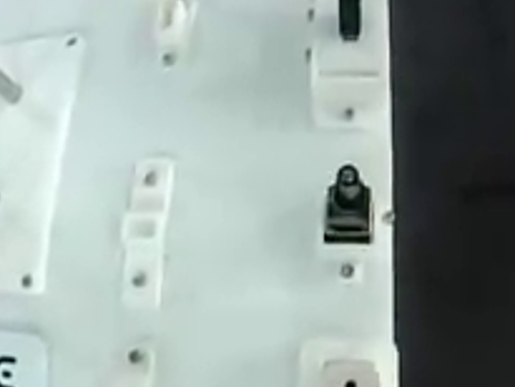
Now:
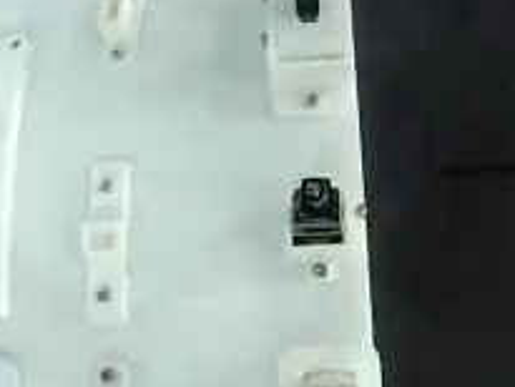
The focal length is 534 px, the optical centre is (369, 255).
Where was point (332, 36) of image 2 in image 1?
[371, 55]
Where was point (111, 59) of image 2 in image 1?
[163, 63]
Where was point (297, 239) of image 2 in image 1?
[328, 237]
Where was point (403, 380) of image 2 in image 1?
[417, 380]
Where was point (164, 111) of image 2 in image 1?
[210, 115]
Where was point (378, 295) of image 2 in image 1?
[400, 300]
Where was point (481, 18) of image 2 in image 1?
[510, 50]
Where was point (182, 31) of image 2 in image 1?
[231, 43]
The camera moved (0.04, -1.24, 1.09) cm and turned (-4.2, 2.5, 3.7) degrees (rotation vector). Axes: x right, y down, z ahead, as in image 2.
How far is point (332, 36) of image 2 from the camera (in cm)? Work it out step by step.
In image 1: (371, 55)
Lens distortion: too large to triangulate
Depth ≈ 17.4 cm
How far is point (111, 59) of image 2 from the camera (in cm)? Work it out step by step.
In image 1: (163, 63)
Lens distortion: too large to triangulate
Depth ≈ 18.6 cm
